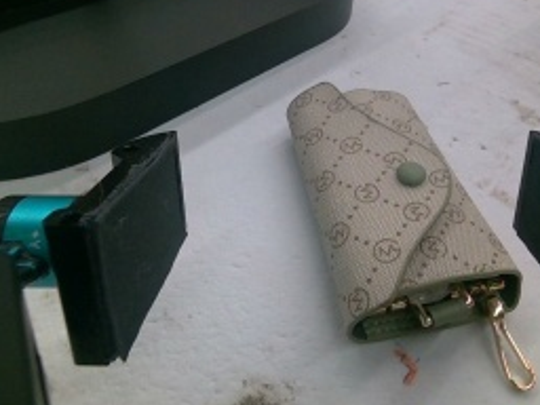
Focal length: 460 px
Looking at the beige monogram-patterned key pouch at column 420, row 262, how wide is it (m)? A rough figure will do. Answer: 0.05
